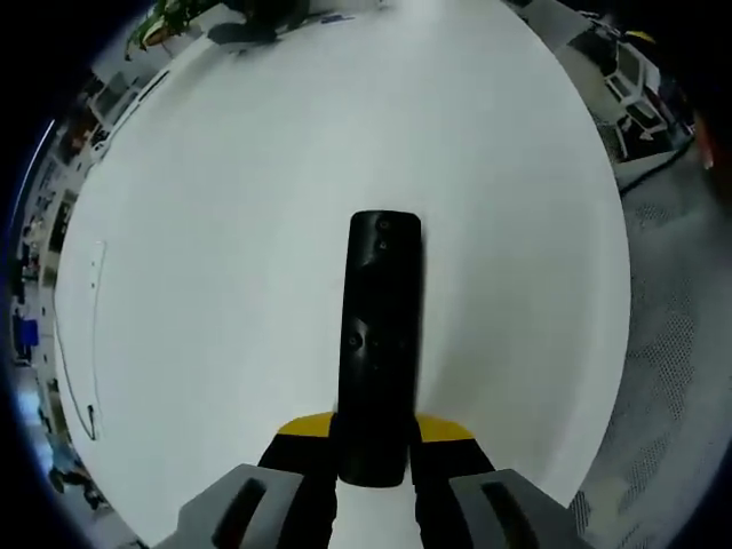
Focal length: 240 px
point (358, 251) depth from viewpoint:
4.5 inches
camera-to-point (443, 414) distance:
4.7 inches
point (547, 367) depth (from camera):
4.7 inches
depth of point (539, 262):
5.0 inches
